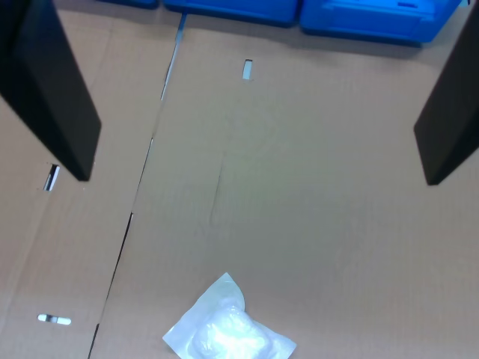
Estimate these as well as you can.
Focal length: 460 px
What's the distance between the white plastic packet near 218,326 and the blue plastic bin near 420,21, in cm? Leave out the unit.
37.0
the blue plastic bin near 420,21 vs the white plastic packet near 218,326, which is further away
blue plastic bin
